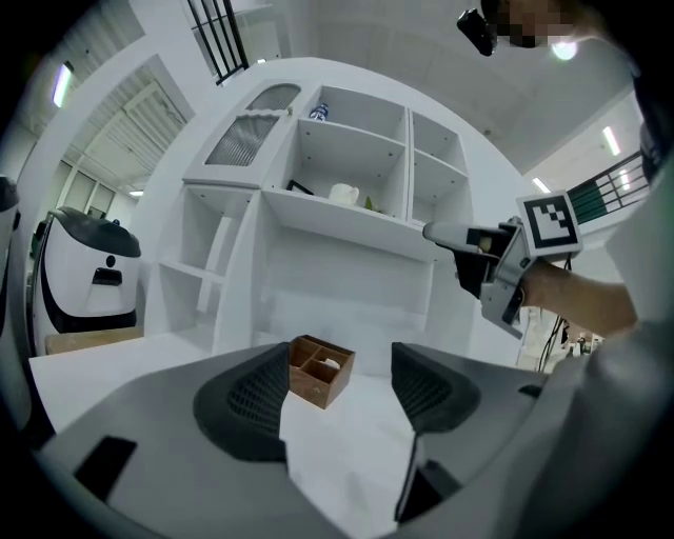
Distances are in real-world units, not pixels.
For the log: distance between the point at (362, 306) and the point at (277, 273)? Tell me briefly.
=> It's about 0.376 m.
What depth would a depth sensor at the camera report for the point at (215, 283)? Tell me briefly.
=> 0.605 m or so.
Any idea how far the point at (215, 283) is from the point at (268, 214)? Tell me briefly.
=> Approximately 0.434 m.
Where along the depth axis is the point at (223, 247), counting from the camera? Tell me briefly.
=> Looks like 0.627 m.
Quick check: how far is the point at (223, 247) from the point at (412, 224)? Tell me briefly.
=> About 0.757 m apart.
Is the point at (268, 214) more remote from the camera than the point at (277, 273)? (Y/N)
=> N
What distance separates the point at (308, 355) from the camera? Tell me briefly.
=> I'd estimate 0.469 m.
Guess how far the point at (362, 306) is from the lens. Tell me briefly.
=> Estimated at 0.633 m.
